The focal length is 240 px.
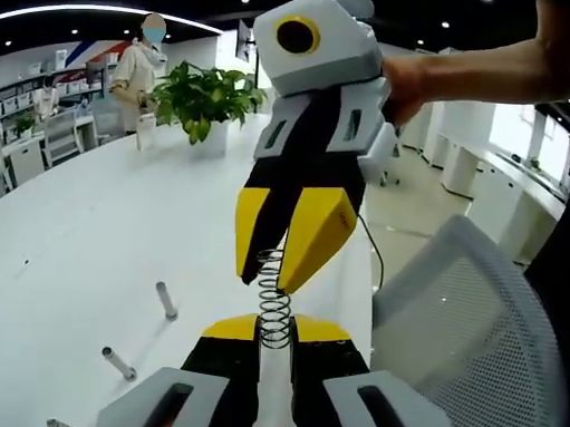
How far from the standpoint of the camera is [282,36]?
11.1 centimetres

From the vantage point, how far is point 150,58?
1.061m

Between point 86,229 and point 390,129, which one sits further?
point 86,229

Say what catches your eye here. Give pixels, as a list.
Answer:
- spring (274, 301)

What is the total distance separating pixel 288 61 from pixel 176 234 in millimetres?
352

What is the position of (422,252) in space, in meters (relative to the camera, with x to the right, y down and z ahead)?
(0.174, 0.050, 0.260)

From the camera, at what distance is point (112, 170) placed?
24.59 inches

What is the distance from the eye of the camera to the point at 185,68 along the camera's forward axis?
628mm

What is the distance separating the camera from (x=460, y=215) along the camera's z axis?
225 millimetres

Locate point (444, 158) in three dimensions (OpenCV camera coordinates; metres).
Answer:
(3.201, -1.072, 3.848)

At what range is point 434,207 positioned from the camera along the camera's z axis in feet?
8.028

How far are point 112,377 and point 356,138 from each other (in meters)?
0.312

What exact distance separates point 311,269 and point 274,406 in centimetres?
18.2

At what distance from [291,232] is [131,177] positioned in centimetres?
66.8

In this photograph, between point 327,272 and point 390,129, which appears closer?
point 390,129

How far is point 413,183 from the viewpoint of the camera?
10.114 ft

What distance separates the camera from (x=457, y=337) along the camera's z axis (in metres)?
0.179

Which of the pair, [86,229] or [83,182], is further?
[83,182]
